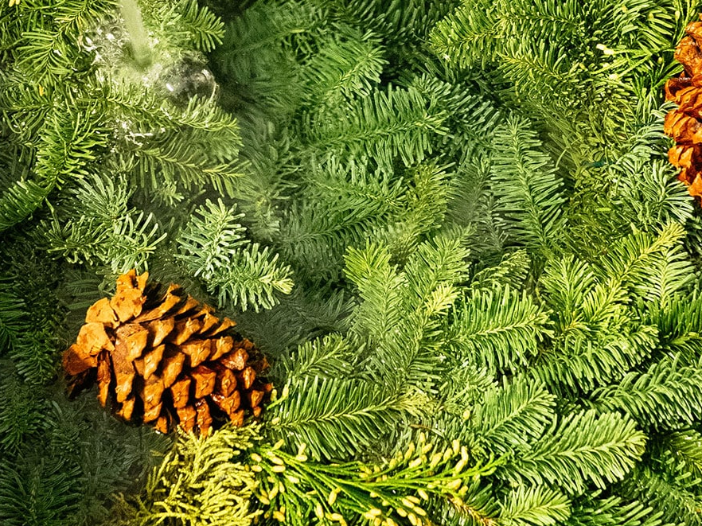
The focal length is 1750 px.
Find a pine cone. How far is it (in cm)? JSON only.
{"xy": [167, 361], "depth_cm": 71.2}
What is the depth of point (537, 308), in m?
0.72
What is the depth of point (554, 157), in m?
0.78
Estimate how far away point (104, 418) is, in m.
0.74
